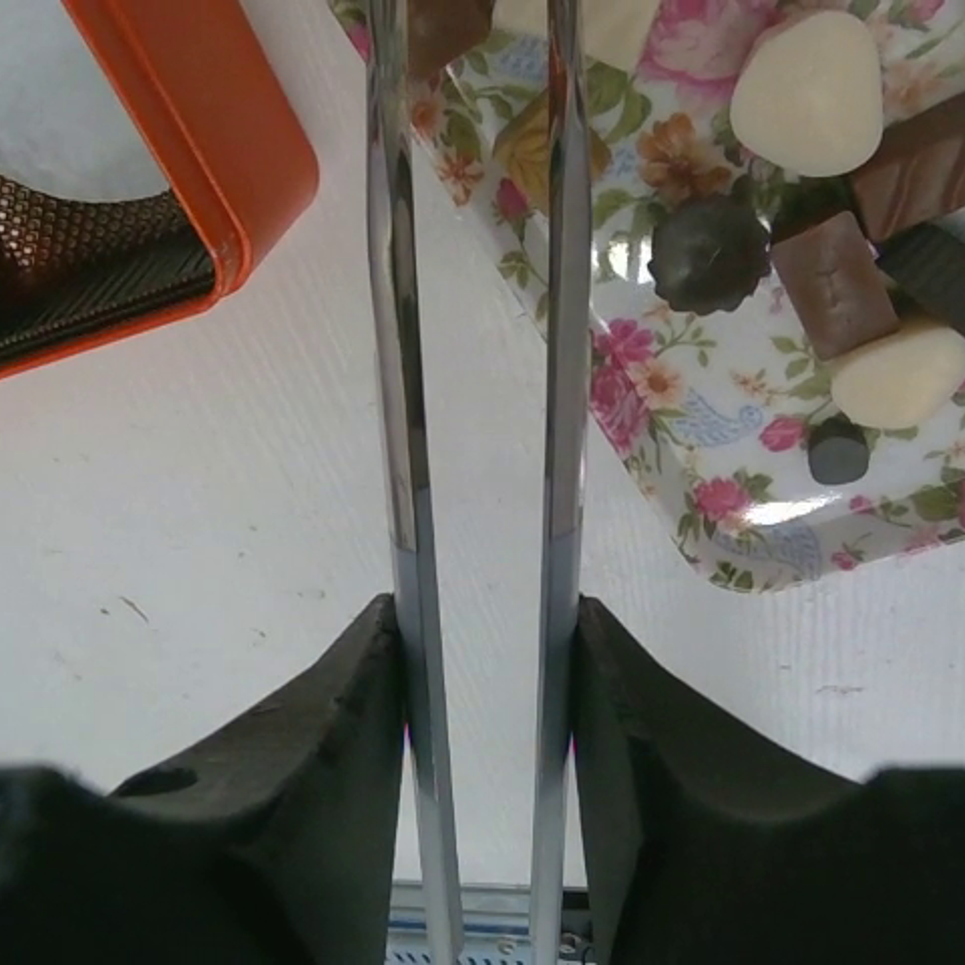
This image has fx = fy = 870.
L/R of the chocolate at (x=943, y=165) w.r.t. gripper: right
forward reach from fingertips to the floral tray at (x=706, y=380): 10.5 cm
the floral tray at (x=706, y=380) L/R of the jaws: right
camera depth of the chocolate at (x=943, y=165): 19.0 cm
